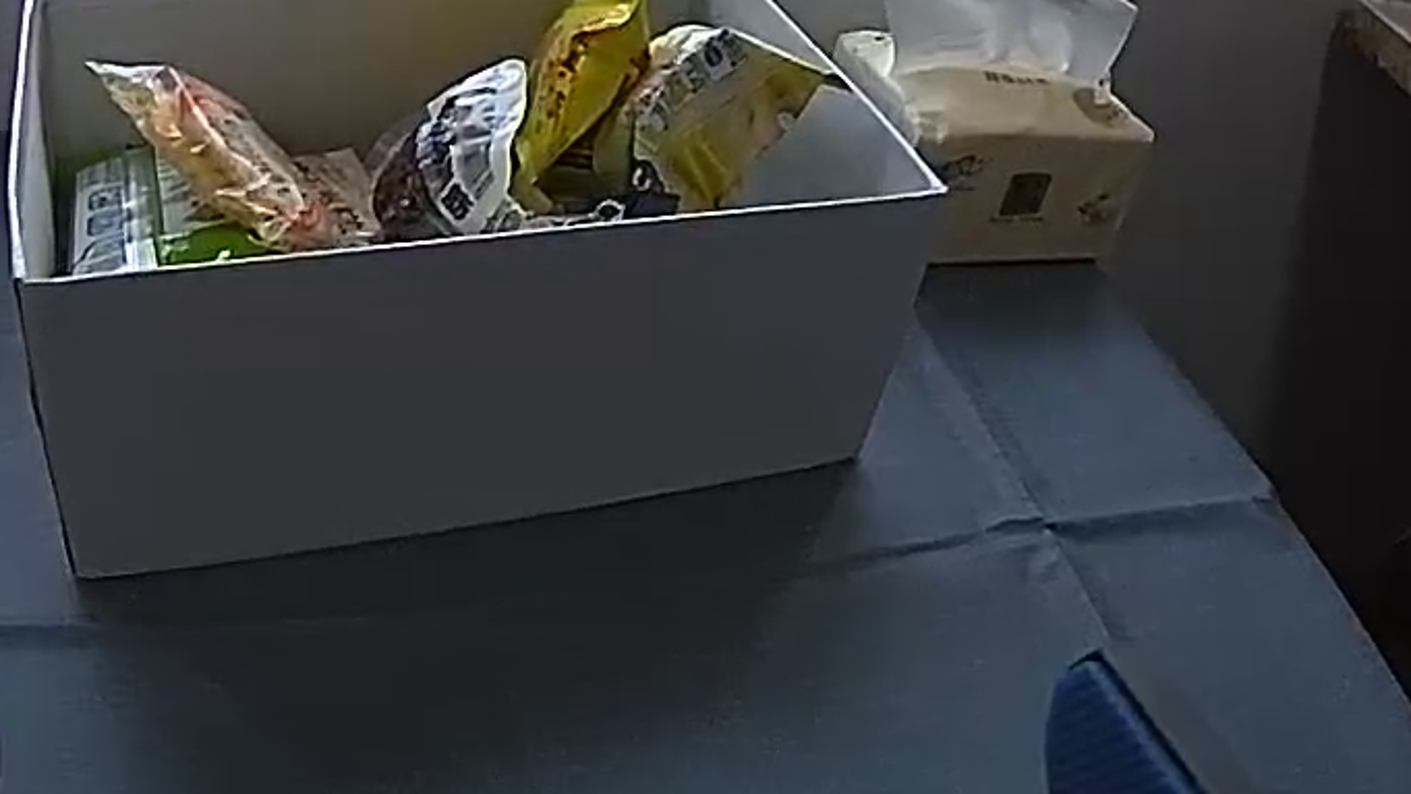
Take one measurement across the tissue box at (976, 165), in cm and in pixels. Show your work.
Actual span ≈ 9.1 cm
Endpoints: (952, 261), (1002, 70)
Apparent span = √((1002 - 952)² + (261 - 70)²) = 197 px
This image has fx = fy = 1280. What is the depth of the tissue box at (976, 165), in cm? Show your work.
Depth = focal length · actual span / apparent span = 1280 · 9.1 / 197 = 59.1 cm
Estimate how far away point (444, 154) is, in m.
0.436
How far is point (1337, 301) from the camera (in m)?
0.864
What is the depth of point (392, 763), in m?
0.348
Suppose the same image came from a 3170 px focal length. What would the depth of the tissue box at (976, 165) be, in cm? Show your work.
Depth = focal length · actual span / apparent span = 3170 · 9.1 / 197 = 146.4 cm
